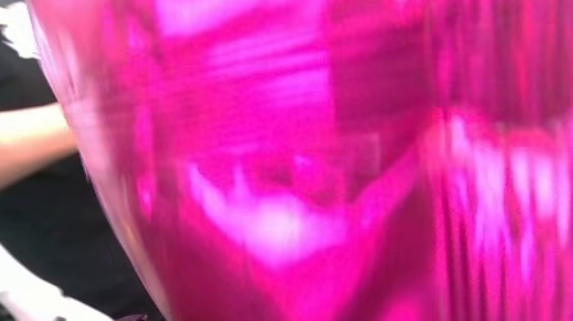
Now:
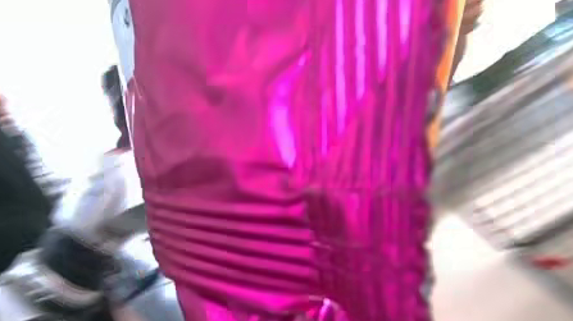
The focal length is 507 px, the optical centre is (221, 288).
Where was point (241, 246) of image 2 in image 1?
moved
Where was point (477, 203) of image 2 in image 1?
out of view
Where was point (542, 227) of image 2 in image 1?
out of view
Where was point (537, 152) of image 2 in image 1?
out of view
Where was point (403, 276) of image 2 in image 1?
on the gripper
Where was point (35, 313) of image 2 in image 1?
out of view
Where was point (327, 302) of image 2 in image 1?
moved
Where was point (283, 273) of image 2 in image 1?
moved
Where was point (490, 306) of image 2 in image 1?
out of view
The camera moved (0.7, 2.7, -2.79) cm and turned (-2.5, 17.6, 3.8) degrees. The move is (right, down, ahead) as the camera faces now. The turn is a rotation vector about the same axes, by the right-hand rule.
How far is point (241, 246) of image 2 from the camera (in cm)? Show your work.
Match in image 1: it moved, so can't triangulate
Estimated depth: about 6.4 cm
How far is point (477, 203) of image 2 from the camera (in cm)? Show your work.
Match in image 1: out of view, so can't triangulate
Estimated depth: about 47.1 cm
